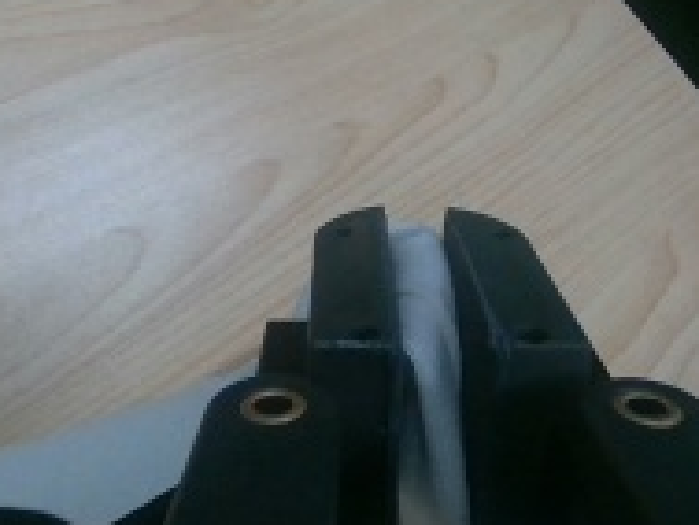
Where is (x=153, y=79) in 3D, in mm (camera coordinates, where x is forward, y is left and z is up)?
(236, 59, 55)

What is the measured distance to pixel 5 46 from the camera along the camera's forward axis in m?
0.22

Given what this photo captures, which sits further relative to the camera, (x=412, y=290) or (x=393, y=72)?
(x=393, y=72)

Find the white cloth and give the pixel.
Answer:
(430, 378)

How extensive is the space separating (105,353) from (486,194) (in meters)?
0.14

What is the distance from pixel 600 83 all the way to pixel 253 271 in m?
0.19

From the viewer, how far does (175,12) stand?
0.821 ft

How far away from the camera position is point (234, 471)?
0.214 ft

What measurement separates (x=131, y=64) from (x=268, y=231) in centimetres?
6.5

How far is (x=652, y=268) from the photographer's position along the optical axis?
30.1 centimetres

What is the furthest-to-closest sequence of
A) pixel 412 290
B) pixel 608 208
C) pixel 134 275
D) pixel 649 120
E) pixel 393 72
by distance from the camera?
pixel 649 120
pixel 608 208
pixel 393 72
pixel 134 275
pixel 412 290

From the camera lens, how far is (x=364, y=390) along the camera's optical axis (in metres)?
0.08

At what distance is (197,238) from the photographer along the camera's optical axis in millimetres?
220

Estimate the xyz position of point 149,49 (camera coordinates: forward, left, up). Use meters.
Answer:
(0.239, 0.061, 0.065)

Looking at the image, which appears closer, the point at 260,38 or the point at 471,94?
the point at 260,38

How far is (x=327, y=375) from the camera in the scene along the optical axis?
0.08m

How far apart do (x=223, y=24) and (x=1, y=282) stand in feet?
0.37

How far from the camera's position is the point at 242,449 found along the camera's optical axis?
6.8 centimetres
